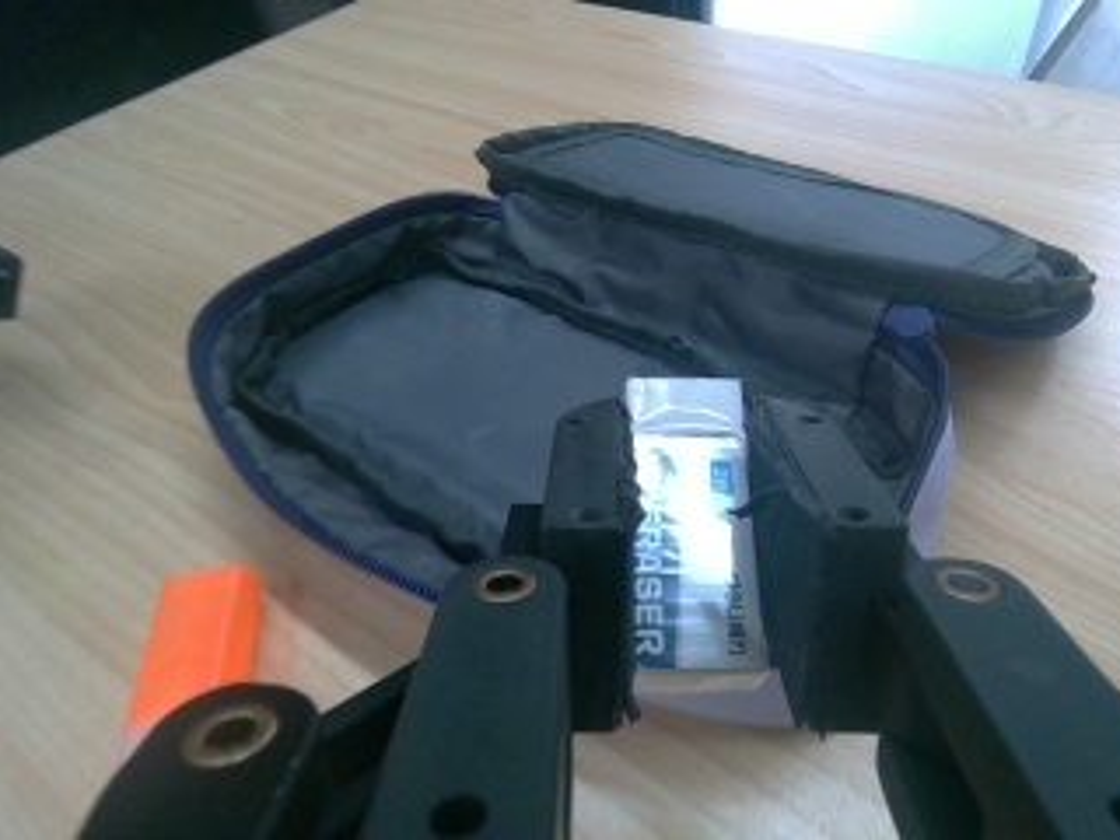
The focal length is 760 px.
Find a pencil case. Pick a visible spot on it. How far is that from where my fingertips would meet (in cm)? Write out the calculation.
Where the fingertips would meet: pixel (685, 463), depth ~ 11.2 cm
Pencil case: pixel (659, 253), depth ~ 25.8 cm
Forward = object depth - fingertip depth = 25.8 - 11.2 = 14.6 cm
Right of the fingertips ~ 0.3 cm
Down from the fingertips ~ -6.3 cm
Straight-line distance = sqrt(forward**2 + right**2 + down**2) = sqrt(14.6**2 + 0.3**2 + (-6.3)**2) = 15.9 cm
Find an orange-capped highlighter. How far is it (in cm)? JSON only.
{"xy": [208, 621], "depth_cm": 18.6}
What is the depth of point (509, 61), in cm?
45.1
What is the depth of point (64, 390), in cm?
27.5
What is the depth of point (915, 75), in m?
0.399
